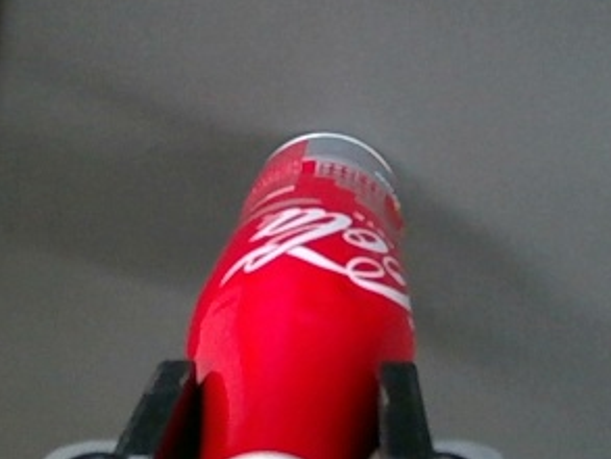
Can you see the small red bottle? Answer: yes
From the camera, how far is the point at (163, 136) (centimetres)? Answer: About 28.2 cm from the camera.
